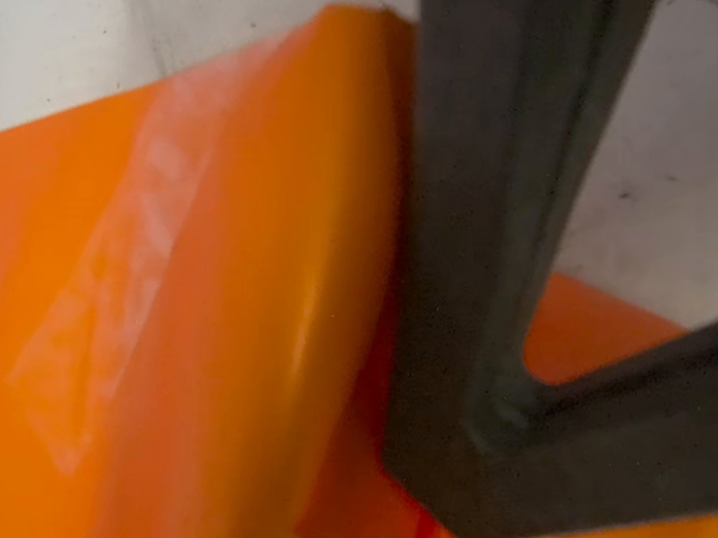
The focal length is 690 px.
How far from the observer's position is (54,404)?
3.50 inches

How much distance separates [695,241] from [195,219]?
0.089 meters

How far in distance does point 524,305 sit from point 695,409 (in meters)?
0.018

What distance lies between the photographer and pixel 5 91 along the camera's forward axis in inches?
10.27

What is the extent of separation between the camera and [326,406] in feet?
0.227

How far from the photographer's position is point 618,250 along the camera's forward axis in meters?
0.137

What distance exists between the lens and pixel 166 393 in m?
0.075

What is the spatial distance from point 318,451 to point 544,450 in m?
0.021

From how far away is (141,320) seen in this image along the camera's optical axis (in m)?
0.084

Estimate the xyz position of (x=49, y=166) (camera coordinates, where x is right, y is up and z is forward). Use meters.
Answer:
(-0.047, 0.015, 0.100)

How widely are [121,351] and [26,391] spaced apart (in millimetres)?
20

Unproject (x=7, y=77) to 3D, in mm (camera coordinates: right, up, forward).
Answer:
(-138, 70, 261)

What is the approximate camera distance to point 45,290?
9.4 cm

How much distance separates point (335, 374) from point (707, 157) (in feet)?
0.297

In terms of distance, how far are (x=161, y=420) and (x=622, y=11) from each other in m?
0.056

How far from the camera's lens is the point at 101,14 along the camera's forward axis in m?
0.234

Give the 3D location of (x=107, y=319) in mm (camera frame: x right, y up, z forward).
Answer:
(-34, -6, 87)

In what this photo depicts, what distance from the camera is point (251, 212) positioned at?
0.235 ft
